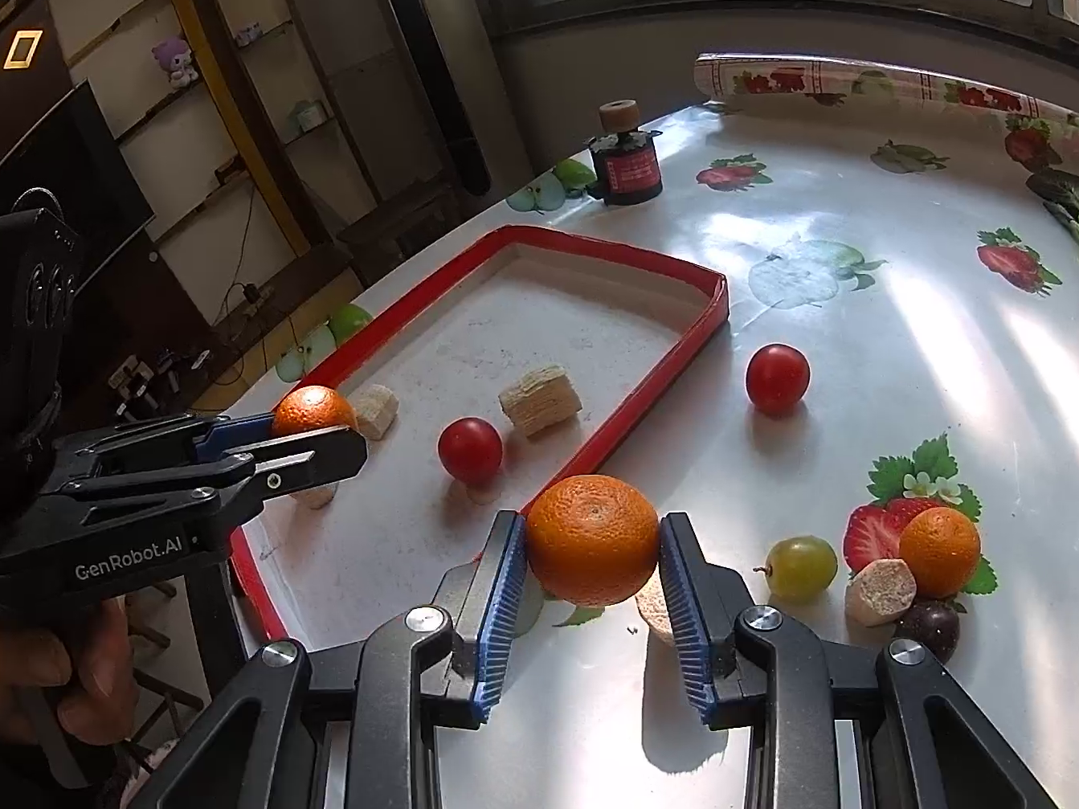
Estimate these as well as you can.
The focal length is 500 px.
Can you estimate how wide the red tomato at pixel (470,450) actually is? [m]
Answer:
0.034 metres.
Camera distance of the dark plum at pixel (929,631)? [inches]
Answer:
5.0 inches.
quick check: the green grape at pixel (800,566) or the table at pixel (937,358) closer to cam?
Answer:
The green grape.
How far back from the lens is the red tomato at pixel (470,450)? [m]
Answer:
0.232 metres.
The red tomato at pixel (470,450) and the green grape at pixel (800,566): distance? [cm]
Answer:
15.5 centimetres.
